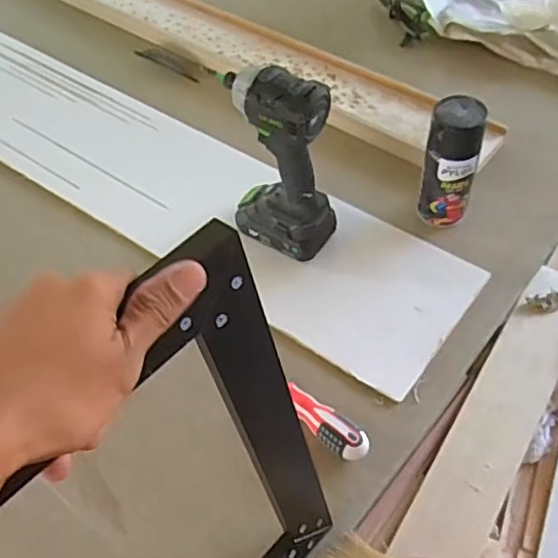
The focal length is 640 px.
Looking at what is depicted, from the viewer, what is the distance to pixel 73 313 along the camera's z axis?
0.942ft

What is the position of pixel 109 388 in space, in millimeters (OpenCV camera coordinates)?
(-75, 49, 281)

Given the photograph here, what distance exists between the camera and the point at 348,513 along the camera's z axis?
62.0cm

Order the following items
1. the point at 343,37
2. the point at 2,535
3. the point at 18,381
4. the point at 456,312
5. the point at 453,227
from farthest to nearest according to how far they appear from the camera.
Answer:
the point at 343,37 → the point at 453,227 → the point at 456,312 → the point at 2,535 → the point at 18,381

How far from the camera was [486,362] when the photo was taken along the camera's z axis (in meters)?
1.48

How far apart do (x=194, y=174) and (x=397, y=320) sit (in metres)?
0.35

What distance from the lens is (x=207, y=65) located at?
1.05 m

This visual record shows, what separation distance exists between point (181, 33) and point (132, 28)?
0.297ft

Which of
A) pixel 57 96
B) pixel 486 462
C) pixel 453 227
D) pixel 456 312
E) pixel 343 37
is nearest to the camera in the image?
pixel 456 312

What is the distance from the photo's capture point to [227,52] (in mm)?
1053

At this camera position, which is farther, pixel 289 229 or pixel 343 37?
pixel 343 37

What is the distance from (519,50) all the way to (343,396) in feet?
2.14

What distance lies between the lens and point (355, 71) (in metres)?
1.00

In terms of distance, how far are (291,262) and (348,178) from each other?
0.21 meters

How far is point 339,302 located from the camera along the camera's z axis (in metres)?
0.77

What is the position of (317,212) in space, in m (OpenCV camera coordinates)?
(0.047, -0.081, 0.781)

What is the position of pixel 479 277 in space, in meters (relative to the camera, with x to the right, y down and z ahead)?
(0.245, -0.001, 0.776)

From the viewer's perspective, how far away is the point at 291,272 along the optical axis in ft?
2.59

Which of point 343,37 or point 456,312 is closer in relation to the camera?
point 456,312

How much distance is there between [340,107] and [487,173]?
238 mm

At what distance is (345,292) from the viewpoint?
77.4 centimetres

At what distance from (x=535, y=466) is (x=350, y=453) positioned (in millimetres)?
901

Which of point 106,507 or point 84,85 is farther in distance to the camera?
point 84,85
